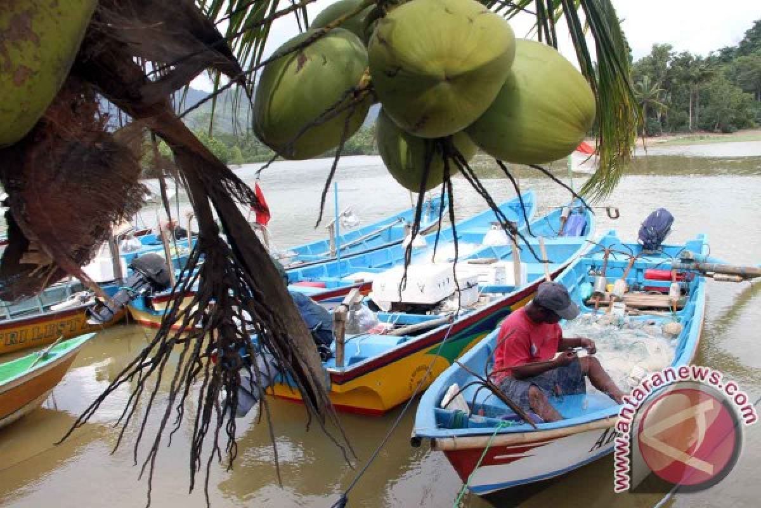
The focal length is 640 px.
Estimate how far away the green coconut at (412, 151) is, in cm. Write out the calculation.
Endpoints: (375, 126), (476, 153)
Actual span ~ 13.1 cm
Span in pixels = sqrt((476 - 375)**2 + (153 - 126)**2) = 105 px
Depth = focal length * actual span / span in pixels = 640 * 13.1 / 105 = 79.8 cm
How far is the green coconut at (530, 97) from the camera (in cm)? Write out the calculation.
Endpoints: (556, 50), (495, 159)
Actual span ~ 13.8 cm
Span in pixels = sqrt((556 - 495)**2 + (159 - 50)**2) = 125 px
Depth = focal length * actual span / span in pixels = 640 * 13.8 / 125 = 70.7 cm
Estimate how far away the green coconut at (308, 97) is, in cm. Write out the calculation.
Endpoints: (326, 31), (326, 153)
Actual span ~ 13.9 cm
Span in pixels = 153 - 31 = 122 px
Depth = focal length * actual span / span in pixels = 640 * 13.9 / 122 = 72.9 cm
